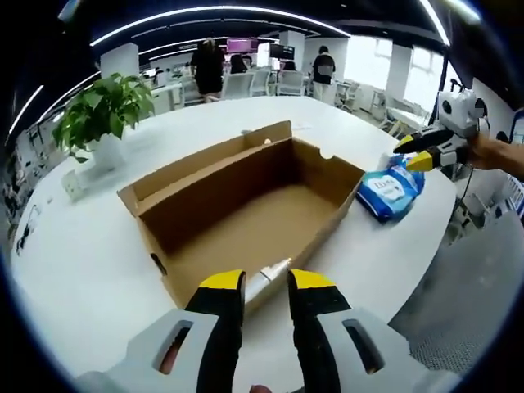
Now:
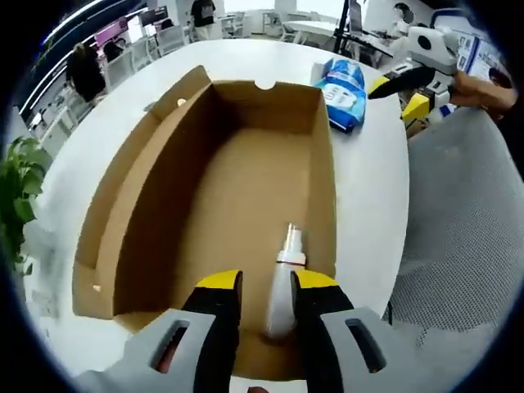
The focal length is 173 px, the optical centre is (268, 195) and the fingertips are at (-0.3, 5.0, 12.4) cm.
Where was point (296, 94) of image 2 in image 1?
[348, 171]
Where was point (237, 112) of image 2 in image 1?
[300, 169]
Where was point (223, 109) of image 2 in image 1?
[292, 162]
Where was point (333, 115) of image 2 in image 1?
[372, 200]
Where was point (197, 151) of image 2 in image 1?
[253, 182]
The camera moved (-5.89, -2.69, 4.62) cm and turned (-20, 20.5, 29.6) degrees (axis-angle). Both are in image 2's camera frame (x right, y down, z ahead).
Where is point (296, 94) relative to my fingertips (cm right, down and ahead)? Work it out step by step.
Match in image 1: (348, 171)
Lens distortion: noticeable, but triangulation still works here
Without the rotation = (348, 171) rotated by (20, -20.5, -29.6) degrees = (250, 86)
Disparity in x = 250 − 296 = -46 px
Pixels from centre = 250 − 268 = -18 px
Depth = (focal length × move right − pixels from centre × move ahead) / disparity = (173 × (-5.89) − (-18) × 4.62) / (-46) = (-1018.97 − (-83.16)) / (-46) = -935.81 / (-46) = 20.3 cm
Right of the camera ≈ 3.9 cm
Down from the camera ≈ -13.5 cm
Offset = (right, down, depth) − fingertips = (3.9, -13.5, 20.3) − (-0.3, 5.0, 12.4) = (4.2, -18.5, 7.9) cm
Would closing now pinch that exact spot? no
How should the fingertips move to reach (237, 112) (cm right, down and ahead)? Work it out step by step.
Match in image 1: (300, 169)
Lens distortion: too large to triangulate
Depth by eye ≈ 23.6 cm
Right of the camera ≈ -4.7 cm
Down from the camera ≈ -12.4 cm
Offset = (right, down, depth) − fingertips = (-4.7, -12.4, 23.6) − (-0.3, 5.0, 12.4) = (-4.4, -17.4, 11.2) cm
Would closing now pinch that exact spot? no
